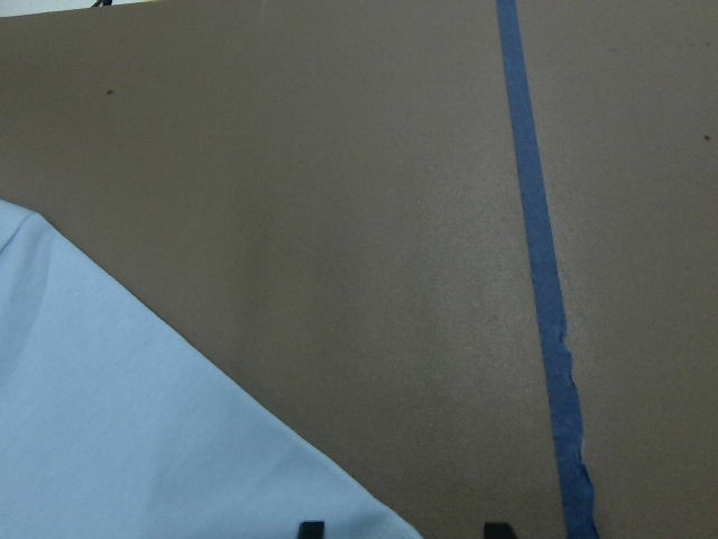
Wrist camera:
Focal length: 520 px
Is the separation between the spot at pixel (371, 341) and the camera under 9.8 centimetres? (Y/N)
N
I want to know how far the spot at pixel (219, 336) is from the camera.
20.8 centimetres
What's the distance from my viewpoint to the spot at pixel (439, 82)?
26.1 centimetres
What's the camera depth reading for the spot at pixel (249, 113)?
26.7 centimetres
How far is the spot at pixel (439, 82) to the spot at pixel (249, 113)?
9.8 centimetres
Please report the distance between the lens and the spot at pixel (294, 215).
23.2 centimetres
